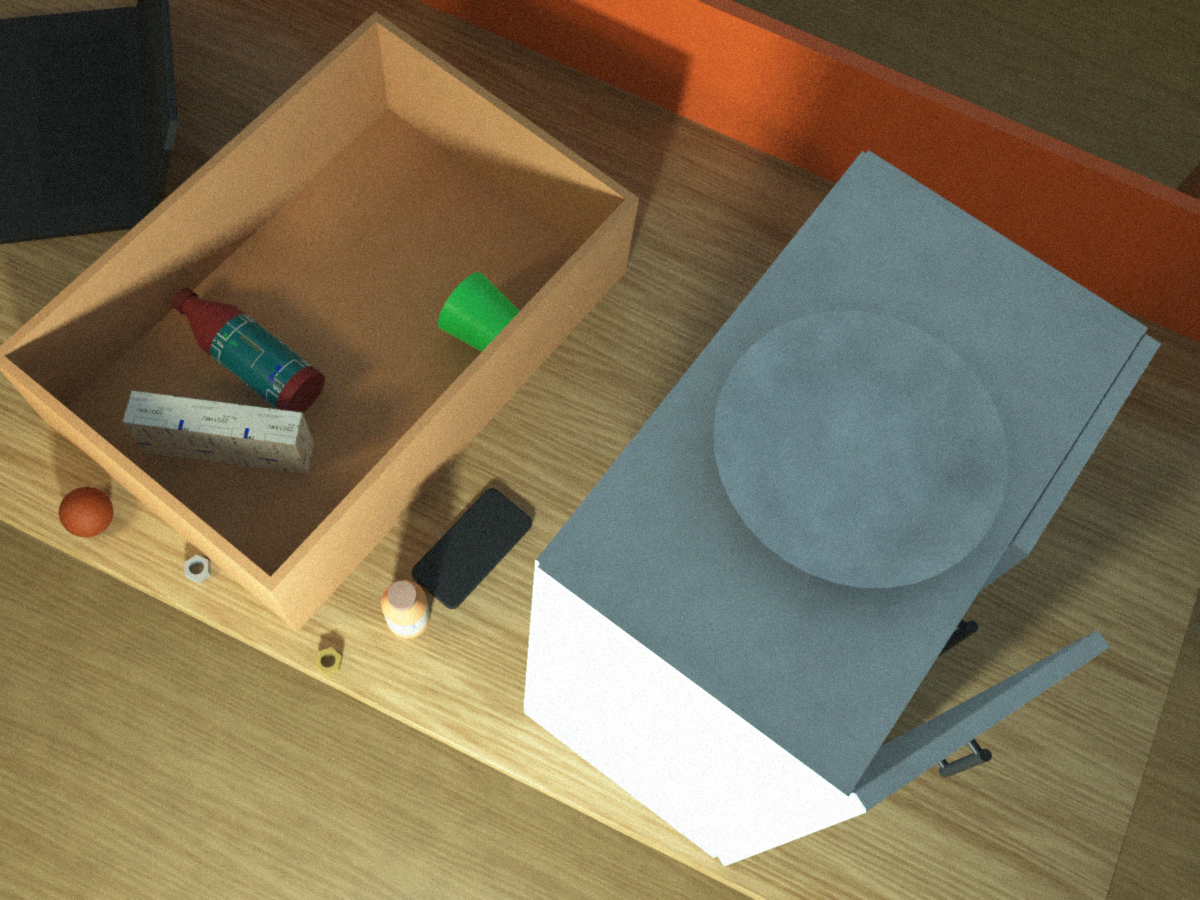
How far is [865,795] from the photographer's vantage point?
82.2 cm

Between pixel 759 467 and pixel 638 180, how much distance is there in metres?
0.851

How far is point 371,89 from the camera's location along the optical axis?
63.12 inches

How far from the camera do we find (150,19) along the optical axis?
1550mm

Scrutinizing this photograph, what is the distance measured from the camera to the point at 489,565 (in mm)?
1445

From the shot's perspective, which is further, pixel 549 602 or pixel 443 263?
pixel 443 263

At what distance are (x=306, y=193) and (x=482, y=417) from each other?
0.395 metres

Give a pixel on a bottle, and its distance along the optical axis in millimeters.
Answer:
(251,352), 1457 millimeters

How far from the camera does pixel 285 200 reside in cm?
160.0

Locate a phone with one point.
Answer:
(471,548)

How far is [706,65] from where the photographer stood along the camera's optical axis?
62.70 inches

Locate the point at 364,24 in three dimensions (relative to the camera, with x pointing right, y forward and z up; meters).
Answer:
(-0.281, 1.512, 0.508)

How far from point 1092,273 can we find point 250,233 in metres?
1.062

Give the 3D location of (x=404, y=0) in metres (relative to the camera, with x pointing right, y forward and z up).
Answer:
(-0.269, 1.739, 0.618)

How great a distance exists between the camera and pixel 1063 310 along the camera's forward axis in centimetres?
96.7

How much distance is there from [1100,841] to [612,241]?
86.2 centimetres

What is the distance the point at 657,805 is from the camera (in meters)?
1.318

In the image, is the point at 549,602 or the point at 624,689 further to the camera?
the point at 624,689
